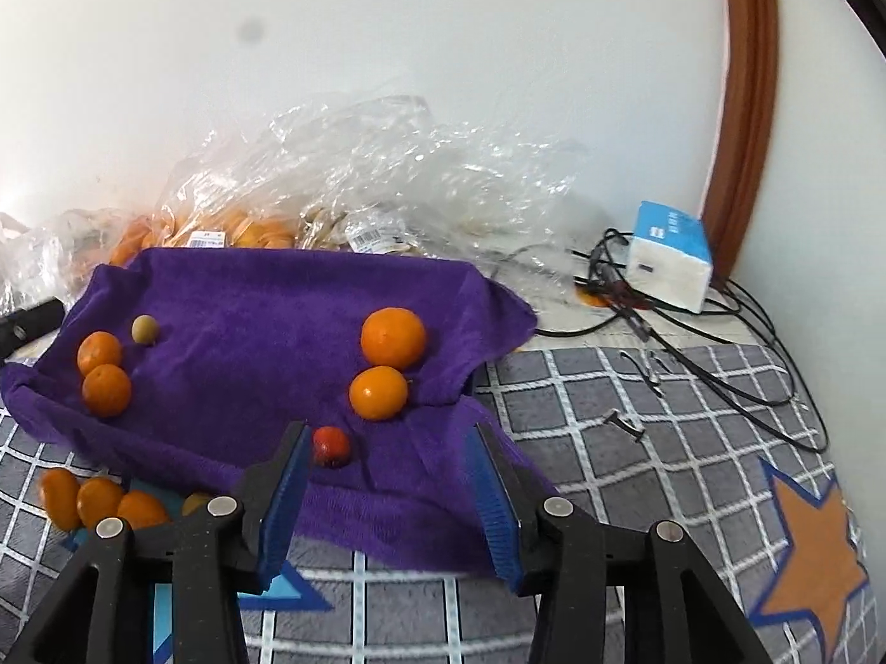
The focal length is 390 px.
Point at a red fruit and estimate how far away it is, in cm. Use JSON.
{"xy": [330, 445], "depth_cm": 19.3}
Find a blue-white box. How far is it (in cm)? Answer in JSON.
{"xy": [669, 265], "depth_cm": 29.4}
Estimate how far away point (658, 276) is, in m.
0.31
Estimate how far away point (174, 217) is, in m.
0.38
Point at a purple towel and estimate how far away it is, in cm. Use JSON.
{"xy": [256, 348], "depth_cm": 27.5}
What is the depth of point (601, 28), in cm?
28.6
